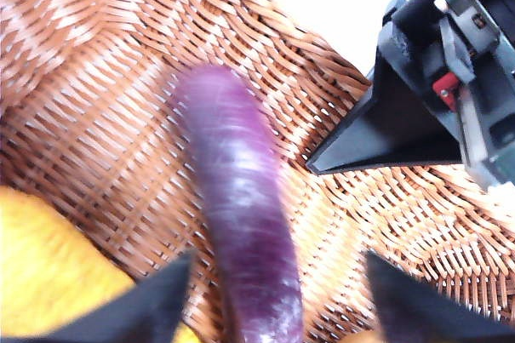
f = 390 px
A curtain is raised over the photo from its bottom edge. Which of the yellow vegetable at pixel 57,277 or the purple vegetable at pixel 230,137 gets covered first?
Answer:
the yellow vegetable
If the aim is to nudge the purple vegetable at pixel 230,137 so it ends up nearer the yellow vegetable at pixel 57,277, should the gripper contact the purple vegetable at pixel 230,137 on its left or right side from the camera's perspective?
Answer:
right
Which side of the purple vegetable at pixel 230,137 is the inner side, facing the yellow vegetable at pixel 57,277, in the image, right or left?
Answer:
left
